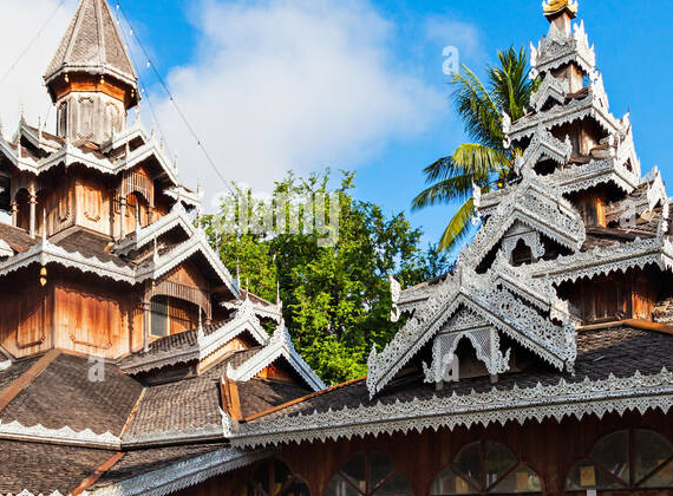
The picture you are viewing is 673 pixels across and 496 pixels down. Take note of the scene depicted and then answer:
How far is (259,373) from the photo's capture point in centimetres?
2494

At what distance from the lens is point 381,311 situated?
36.7m

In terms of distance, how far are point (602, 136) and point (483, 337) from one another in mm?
9219

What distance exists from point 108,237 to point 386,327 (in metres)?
11.9

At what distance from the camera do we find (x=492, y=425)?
16.2 metres

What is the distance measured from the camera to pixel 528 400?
579 inches

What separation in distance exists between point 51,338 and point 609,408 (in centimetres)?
1653

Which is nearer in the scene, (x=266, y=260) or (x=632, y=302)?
(x=632, y=302)

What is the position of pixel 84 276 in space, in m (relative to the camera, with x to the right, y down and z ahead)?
(-7.11, 0.82, 26.50)

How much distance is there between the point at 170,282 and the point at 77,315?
312 cm

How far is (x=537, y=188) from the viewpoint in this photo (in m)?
22.2

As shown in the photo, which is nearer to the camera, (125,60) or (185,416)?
(185,416)

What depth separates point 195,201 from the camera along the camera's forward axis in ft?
103

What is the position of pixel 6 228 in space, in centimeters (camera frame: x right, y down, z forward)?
(-1022, -60, 2901)

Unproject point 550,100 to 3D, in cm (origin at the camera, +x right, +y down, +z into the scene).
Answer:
(535, -368, 2454)

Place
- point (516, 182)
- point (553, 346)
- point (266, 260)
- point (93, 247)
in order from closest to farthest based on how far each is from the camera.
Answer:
point (553, 346) < point (516, 182) < point (93, 247) < point (266, 260)

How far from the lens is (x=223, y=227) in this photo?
4453cm

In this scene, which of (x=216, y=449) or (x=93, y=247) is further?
(x=93, y=247)

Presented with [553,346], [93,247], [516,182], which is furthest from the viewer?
[93,247]

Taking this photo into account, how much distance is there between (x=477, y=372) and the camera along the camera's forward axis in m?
17.1

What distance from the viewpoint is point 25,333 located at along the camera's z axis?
26.4 m

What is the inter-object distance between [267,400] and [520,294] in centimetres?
777

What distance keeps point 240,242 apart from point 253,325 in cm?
1495
